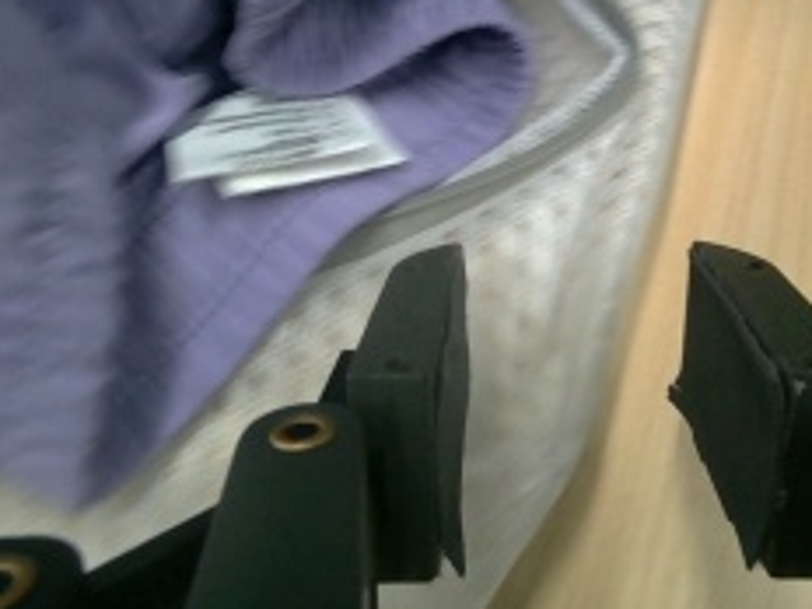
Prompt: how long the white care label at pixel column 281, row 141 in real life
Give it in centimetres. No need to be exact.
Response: 3 centimetres

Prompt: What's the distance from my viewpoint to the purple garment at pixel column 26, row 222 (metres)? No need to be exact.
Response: 0.11 metres

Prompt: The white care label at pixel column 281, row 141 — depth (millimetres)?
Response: 121 millimetres

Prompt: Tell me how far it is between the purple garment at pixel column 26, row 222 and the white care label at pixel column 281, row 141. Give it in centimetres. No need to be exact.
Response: 4 centimetres

